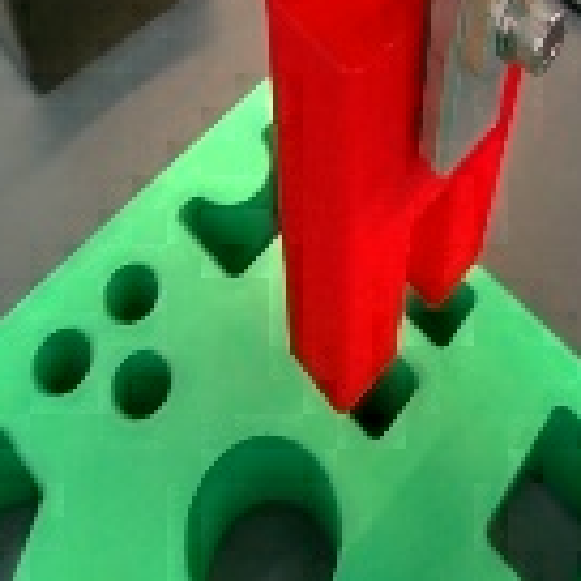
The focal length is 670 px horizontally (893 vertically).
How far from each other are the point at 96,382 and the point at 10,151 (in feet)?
0.539

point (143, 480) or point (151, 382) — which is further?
point (151, 382)

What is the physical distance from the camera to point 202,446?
24.7 cm

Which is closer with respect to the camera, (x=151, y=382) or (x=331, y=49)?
(x=331, y=49)

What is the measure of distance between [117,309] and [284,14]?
0.184 meters

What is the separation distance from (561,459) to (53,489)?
19.1 cm

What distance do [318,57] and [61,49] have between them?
0.308 metres

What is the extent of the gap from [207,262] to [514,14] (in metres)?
0.189

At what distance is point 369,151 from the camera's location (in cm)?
12.8

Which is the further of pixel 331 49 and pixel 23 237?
pixel 23 237

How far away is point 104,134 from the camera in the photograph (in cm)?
37.9

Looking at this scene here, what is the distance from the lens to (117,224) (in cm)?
29.0

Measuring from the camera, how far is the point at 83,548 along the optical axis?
0.235 meters

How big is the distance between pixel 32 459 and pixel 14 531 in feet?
0.167

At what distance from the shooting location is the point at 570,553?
0.272 m

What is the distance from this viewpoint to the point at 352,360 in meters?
0.176

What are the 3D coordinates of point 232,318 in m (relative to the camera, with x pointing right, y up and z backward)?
(-0.022, -0.008, -0.269)

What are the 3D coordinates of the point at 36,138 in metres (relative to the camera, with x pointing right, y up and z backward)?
(-0.139, 0.064, -0.380)

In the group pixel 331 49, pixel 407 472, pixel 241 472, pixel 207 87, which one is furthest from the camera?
pixel 207 87

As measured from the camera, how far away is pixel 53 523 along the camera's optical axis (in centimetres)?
23.9

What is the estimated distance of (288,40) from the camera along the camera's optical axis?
0.402ft

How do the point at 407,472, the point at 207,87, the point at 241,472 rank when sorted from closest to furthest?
the point at 407,472 → the point at 241,472 → the point at 207,87

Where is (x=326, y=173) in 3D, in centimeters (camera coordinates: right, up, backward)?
(0.7, 1.8, -13.4)
